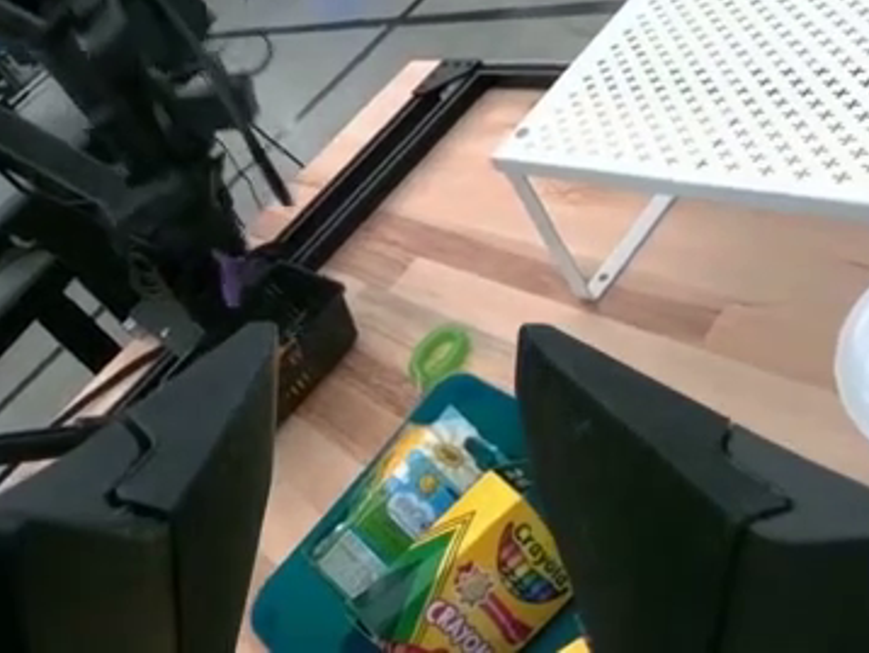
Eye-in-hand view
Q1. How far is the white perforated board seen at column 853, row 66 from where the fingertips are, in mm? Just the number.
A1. 374

